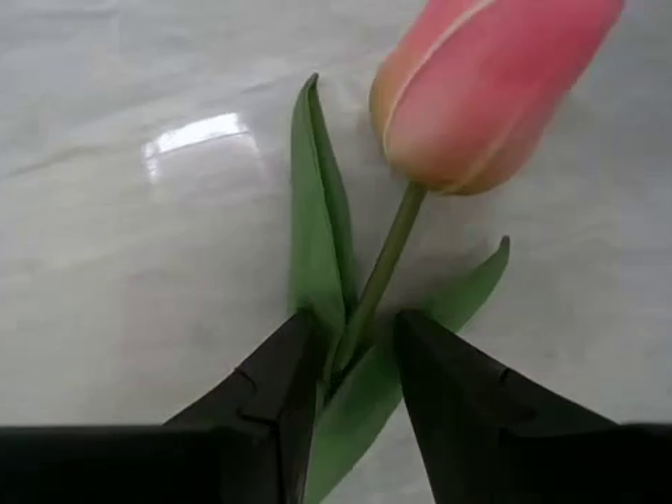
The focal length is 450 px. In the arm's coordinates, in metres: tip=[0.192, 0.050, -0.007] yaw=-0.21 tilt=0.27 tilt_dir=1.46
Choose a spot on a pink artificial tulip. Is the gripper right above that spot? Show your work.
Pink artificial tulip: at (497, 86)
Spot straight below the gripper: (359, 331)
Error right in the picture ≈ 0.025 m
Error up in the picture ≈ 0.052 m
Picture right, in the arm's axes = (cos(yaw), sin(yaw)) = (cos(-0.21), sin(-0.21)) = (0.978, -0.208)
Picture up, in the arm's axes = (-sin(yaw), cos(yaw)) = (0.208, 0.978)
Move = error right × picture right + error up × picture up = 0.025 × (0.978, -0.208) + 0.052 × (0.208, 0.978) = (0.035, 0.046) m
Goal = tip + move = (0.192, 0.050) + (0.035, 0.046) = (0.227, 0.096) m
Distance to move = √(0.035² + 0.046²) = 0.058 m
Lined up (within 0.02 m)? 0.058 ≥ 0.02, so no
